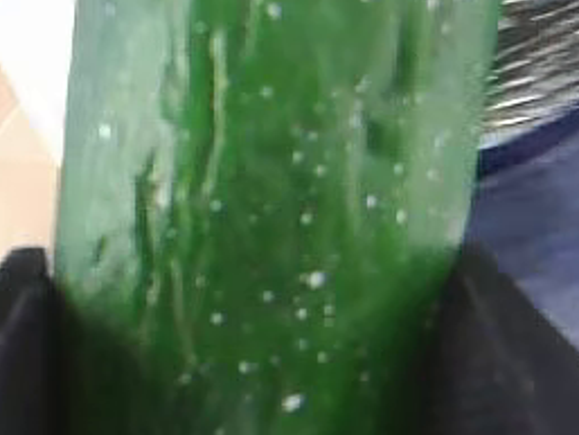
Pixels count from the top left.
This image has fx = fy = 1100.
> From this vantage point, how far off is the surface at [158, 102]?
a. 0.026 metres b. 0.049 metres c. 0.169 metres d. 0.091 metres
d. 0.091 metres
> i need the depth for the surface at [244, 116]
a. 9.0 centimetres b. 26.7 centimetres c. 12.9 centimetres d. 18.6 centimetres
a. 9.0 centimetres
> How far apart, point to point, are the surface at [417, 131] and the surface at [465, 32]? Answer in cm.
1.0 centimetres
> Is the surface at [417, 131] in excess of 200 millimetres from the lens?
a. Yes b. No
b. No
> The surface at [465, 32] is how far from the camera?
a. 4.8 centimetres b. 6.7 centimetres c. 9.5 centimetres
c. 9.5 centimetres
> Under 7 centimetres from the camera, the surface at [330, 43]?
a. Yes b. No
b. No
